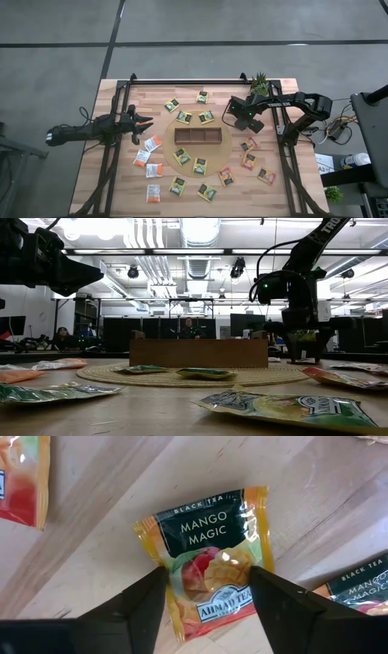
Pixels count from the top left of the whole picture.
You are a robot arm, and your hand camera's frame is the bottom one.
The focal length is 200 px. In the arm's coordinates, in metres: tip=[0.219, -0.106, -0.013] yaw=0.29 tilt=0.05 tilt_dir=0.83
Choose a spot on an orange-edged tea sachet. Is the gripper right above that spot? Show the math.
Orange-edged tea sachet: at (207, 557)
Where the gripper would land: (211, 576)
Gap right in the image: about -0.005 m
Gap up in the image: about 0.016 m
Image right, in the arm's axes = (cos(yaw), sin(yaw)) = (cos(0.29), sin(0.29)) = (0.958, 0.286)
Image up, in the arm's axes = (-sin(yaw), cos(yaw)) = (-0.286, 0.958)
Move = gap right * image right + gap up * image up = -0.005 * (0.958, 0.286) + 0.016 * (-0.286, 0.958) = (-0.009, 0.014) m
Target = tip + move = (0.219, -0.106) + (-0.009, 0.014) = (0.210, -0.092) m
Distance to move = sqrt((-0.009)^2 + 0.014^2) = 0.017 m
Lined up (within 0.02 m)? 0.017 < 0.02, so yes
